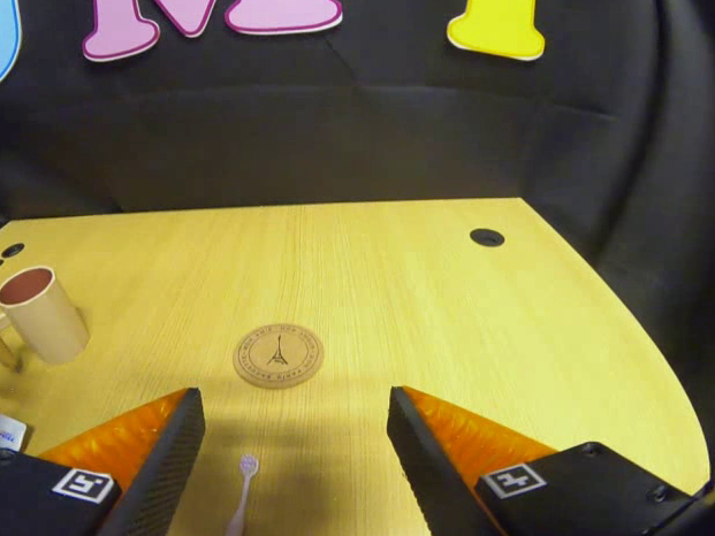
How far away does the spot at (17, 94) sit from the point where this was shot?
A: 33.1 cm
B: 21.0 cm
A
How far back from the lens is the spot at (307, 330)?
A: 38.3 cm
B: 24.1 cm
A
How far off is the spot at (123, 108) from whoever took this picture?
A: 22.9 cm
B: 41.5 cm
B
